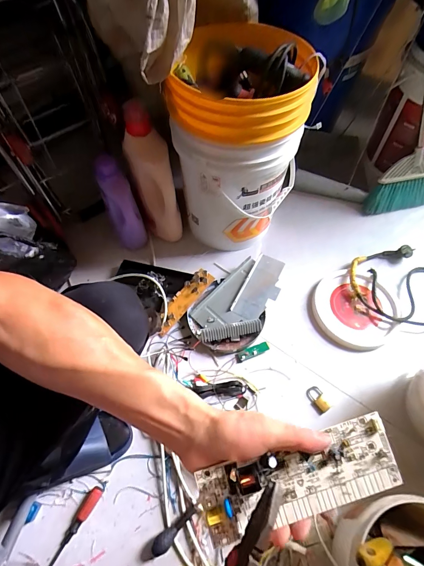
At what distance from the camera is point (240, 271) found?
0.883 meters

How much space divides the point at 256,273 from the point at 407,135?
0.660 meters

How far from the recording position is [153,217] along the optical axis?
893 millimetres

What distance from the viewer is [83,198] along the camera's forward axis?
3.269 feet

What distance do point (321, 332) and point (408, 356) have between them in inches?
8.87

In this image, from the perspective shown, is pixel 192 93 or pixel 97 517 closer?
pixel 192 93

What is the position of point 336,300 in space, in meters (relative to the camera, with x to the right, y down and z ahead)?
(0.340, 0.048, 0.860)

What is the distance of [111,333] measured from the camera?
33.6 centimetres

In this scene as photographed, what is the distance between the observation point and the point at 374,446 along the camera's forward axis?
0.312 meters

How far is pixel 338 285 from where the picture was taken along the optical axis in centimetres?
88.8

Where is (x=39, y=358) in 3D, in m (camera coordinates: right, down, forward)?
(-0.161, 0.071, 0.295)

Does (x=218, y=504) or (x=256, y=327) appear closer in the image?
(x=218, y=504)

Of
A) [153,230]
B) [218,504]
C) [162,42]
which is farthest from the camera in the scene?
[153,230]

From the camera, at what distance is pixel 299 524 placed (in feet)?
0.972

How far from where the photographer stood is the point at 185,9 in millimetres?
538

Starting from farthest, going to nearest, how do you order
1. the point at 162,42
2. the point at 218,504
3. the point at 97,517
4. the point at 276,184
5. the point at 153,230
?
1. the point at 153,230
2. the point at 276,184
3. the point at 97,517
4. the point at 162,42
5. the point at 218,504

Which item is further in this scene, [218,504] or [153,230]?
[153,230]

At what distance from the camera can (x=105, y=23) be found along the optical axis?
0.647 metres

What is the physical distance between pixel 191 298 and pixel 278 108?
0.477 m

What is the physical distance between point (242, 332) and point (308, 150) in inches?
28.27

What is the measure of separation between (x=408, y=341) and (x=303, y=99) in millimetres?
646

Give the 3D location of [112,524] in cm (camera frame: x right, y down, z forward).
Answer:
(-19.5, 47.2, 62.1)

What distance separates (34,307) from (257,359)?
22.90 inches
